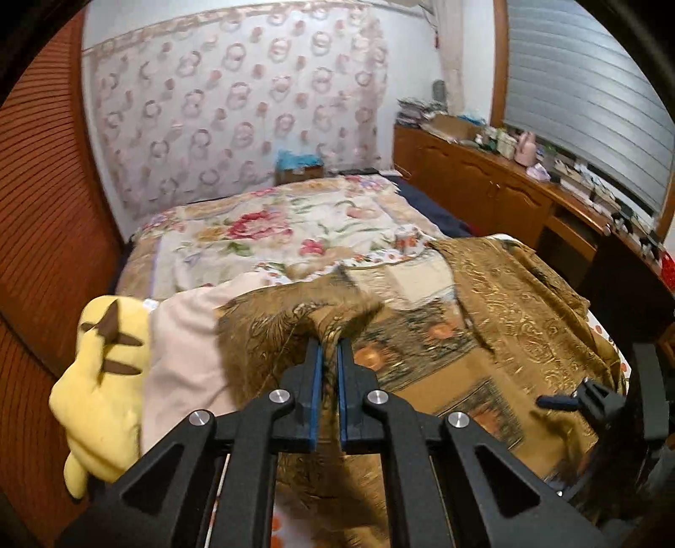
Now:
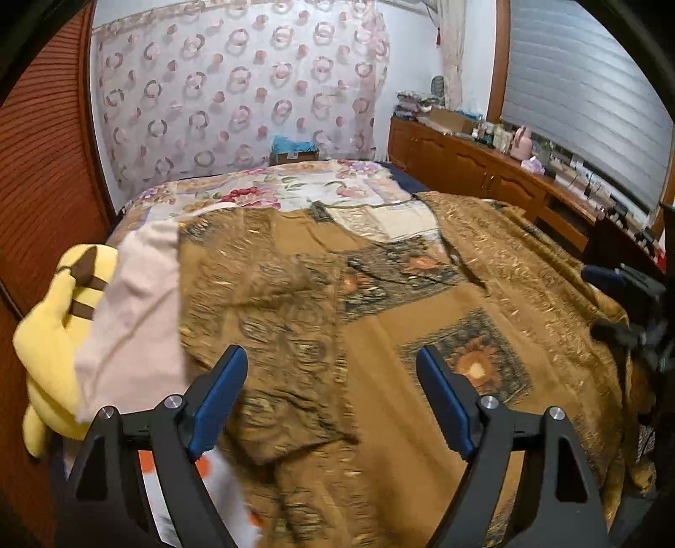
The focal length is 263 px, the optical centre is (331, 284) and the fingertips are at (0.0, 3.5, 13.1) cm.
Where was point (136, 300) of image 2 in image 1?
[187, 392]
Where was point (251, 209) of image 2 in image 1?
[281, 284]
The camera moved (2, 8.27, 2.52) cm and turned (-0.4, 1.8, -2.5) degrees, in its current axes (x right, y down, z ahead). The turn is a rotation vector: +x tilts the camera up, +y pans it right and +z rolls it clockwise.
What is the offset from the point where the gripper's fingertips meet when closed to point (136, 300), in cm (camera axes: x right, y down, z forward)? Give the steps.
Match in image 1: (187, 392)
Lens distortion: too large to triangulate
Depth by eye: about 17.9 cm
Right of the camera: about -16.7 cm
Down from the camera: about 1.4 cm
From the fingertips = (right, down, depth) - fingertips = (-16.7, 1.4, 17.9) - (0.0, 3.5, 13.1) = (-16.7, -2.1, 4.8) cm
Would the fingertips close on that exact spot? no
